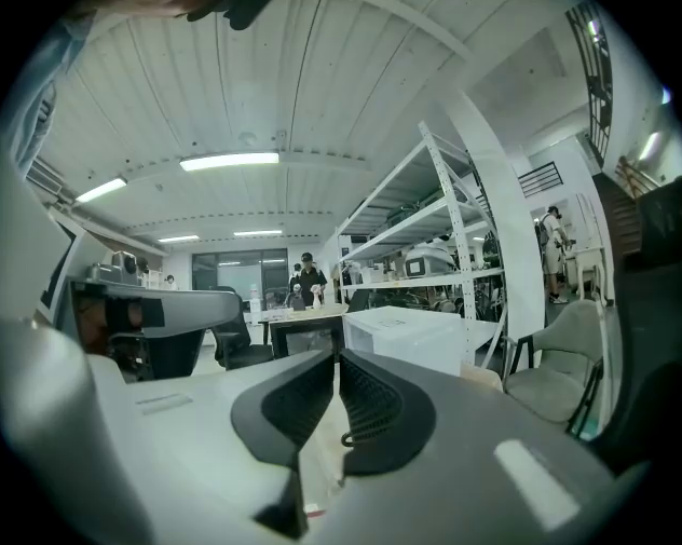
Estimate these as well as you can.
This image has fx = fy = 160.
nearer the camera, the spot at pixel x=324, y=308 or the microwave near x=412, y=325	The microwave near x=412, y=325
the microwave near x=412, y=325 to the spot at pixel x=448, y=319 straight line	0.4 ft
depth to the spot at pixel x=452, y=135	5.0 ft
3D dist the spot at pixel x=447, y=359 to the spot at pixel x=194, y=274	20.3 ft
sensor-to-spot at pixel x=447, y=359 distance	1.3 ft
depth at the spot at pixel x=448, y=319	1.4 ft
